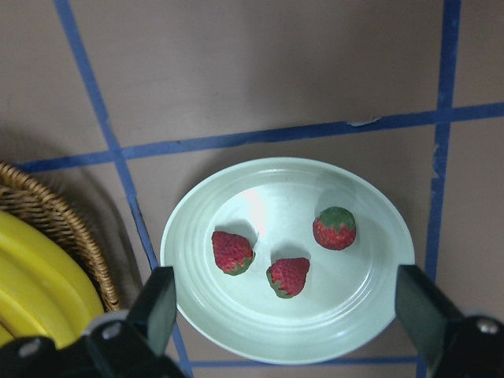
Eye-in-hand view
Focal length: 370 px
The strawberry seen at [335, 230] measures 0.03 meters across.
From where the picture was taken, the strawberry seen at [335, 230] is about 0.26 meters away.
